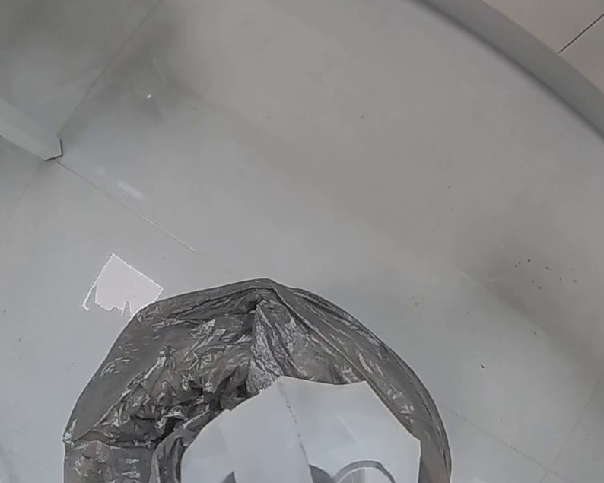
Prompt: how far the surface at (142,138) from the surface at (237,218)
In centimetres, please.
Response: 15.9

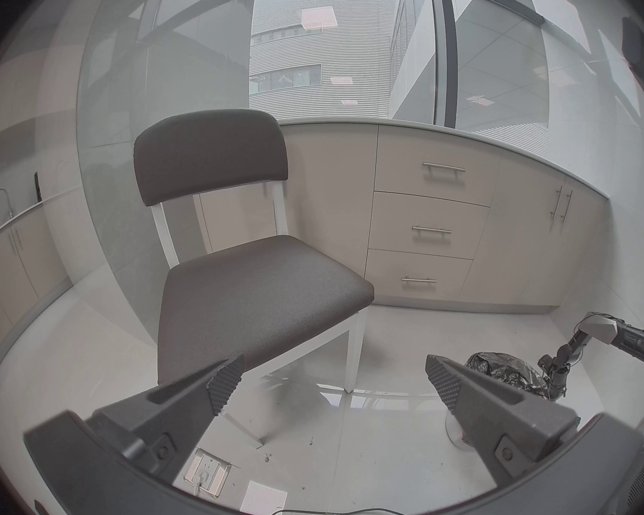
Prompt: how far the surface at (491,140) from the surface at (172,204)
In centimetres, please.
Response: 121.5

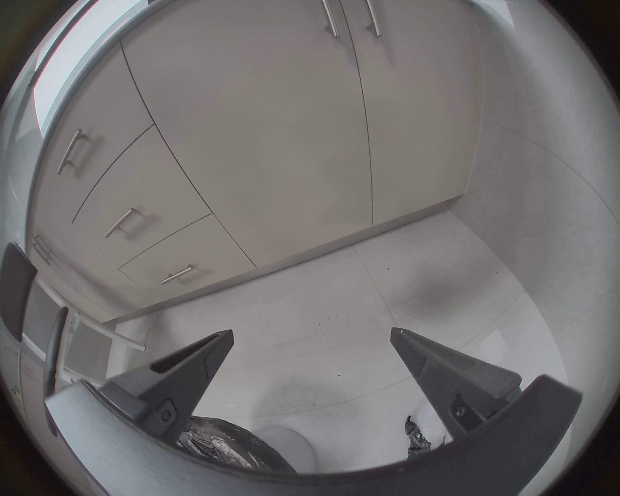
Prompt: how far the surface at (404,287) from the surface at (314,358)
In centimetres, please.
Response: 32.8

